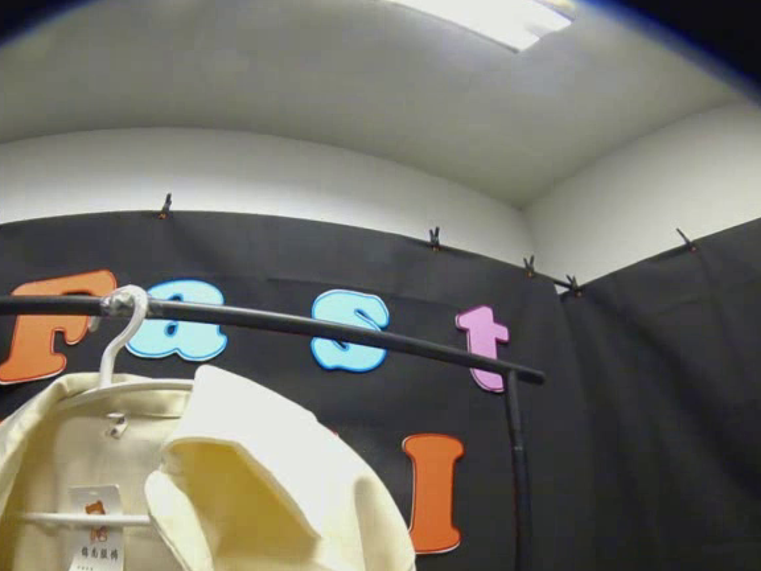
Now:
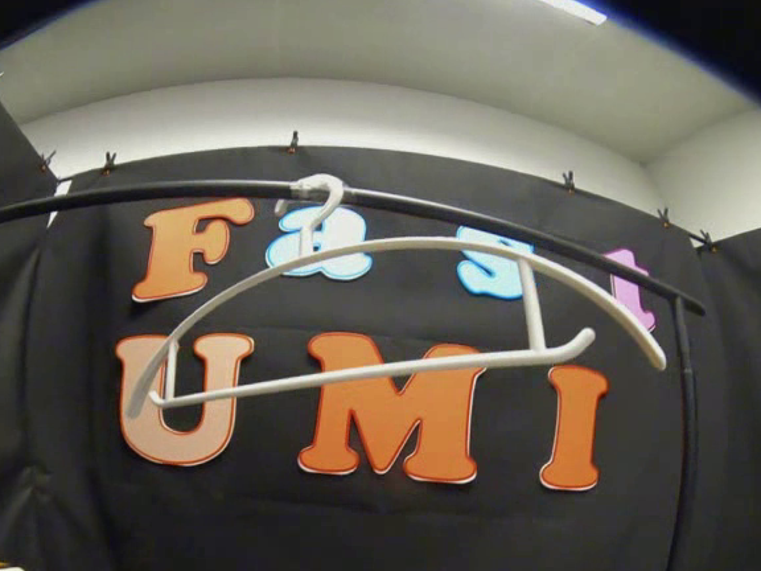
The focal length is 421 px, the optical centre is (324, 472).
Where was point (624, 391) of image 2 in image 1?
[476, 455]
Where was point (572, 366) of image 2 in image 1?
[426, 434]
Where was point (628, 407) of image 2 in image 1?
[487, 465]
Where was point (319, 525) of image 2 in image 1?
out of view
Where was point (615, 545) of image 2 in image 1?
out of view
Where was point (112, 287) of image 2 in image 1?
out of view
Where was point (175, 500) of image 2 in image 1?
out of view
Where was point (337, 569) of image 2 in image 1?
out of view
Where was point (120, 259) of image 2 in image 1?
out of view
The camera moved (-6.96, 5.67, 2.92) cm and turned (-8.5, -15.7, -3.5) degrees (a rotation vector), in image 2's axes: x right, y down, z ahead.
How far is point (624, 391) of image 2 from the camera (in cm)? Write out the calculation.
Match in image 1: (476, 455)
Lens distortion: too large to triangulate
Estimated depth ~ 87.7 cm
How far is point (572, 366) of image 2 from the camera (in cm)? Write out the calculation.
Match in image 1: (426, 434)
Lens distortion: too large to triangulate
Estimated depth ~ 88.5 cm
